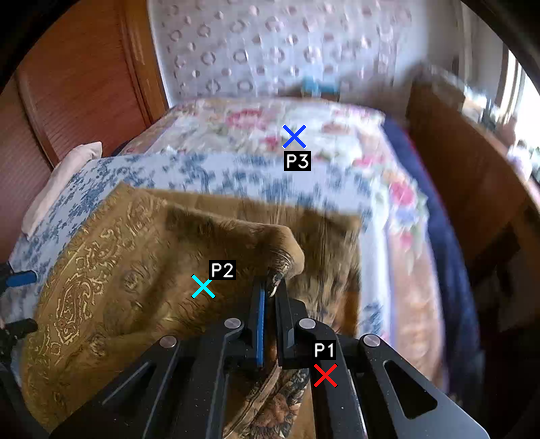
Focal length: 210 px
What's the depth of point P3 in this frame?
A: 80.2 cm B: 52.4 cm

A

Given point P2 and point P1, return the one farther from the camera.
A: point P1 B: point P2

B

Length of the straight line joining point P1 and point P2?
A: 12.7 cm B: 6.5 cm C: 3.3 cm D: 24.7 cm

A

